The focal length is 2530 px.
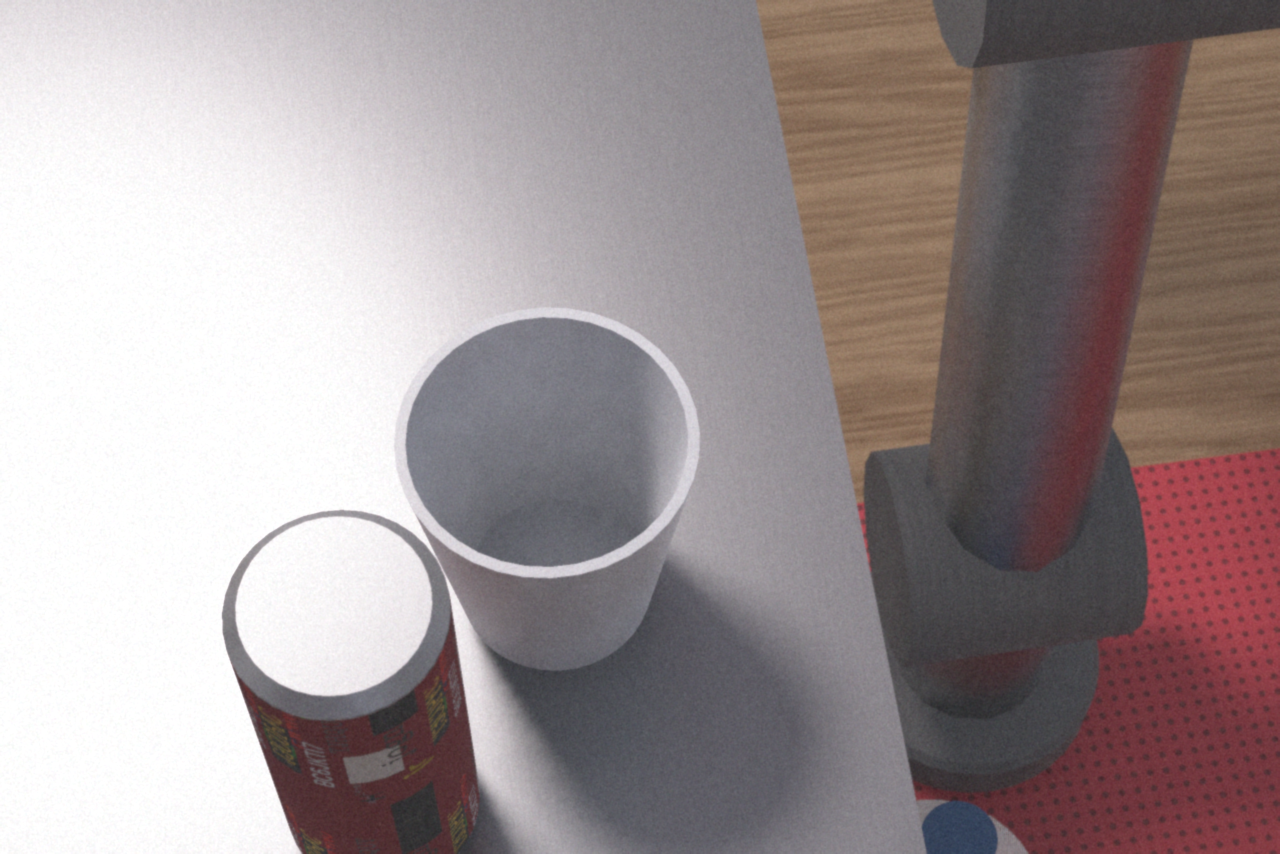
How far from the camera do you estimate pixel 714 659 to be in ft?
2.366

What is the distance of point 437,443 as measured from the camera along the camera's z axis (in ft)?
2.242

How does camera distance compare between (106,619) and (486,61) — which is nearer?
(106,619)

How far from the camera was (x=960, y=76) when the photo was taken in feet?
7.754

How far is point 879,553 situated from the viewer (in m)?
1.215

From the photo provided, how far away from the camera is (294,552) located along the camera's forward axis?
0.589 m

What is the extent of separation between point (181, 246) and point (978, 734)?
63.1cm

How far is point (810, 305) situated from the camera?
777mm

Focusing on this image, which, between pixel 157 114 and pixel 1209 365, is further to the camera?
pixel 1209 365

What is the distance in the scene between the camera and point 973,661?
1230mm

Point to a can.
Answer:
(354, 685)

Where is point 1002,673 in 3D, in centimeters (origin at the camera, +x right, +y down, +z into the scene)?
(17.7, 12.1, 124.1)

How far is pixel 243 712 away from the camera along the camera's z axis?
71.3 cm

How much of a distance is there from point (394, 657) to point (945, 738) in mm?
751

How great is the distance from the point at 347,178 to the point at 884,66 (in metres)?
1.623

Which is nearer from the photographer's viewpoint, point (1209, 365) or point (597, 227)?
point (597, 227)

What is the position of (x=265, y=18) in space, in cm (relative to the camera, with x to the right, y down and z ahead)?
(-12.2, -13.3, 82.8)

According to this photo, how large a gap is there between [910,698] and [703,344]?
567 mm
